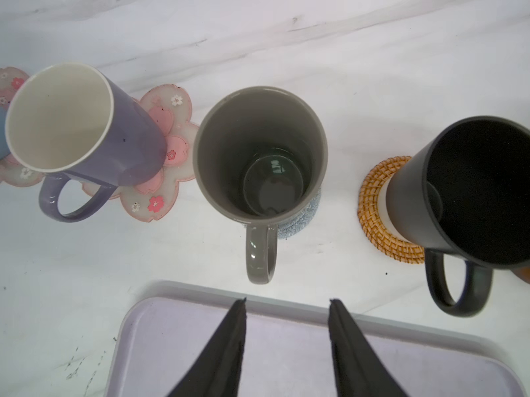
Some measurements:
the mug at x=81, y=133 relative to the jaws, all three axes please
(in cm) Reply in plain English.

21 cm to the left, 3 cm up and 16 cm forward from the fingertips.

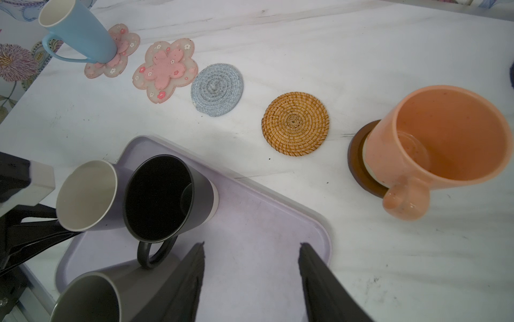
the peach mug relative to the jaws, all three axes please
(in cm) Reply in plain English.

23 cm to the right, 0 cm up and 14 cm forward from the fingertips.

